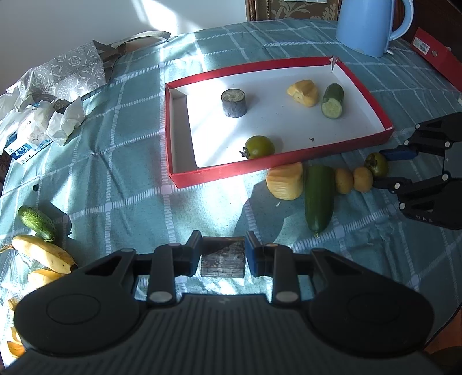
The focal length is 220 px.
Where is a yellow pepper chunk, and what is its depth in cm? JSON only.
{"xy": [285, 184], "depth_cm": 22.0}
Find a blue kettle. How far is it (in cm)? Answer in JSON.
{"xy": [367, 26], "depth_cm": 33.0}
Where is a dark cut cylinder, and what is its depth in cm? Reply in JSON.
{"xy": [234, 103], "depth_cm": 27.4}
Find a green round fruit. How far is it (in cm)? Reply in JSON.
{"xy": [259, 146], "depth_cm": 23.7}
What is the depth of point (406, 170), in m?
0.233
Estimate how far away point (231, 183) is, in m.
0.254
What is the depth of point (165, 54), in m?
0.441
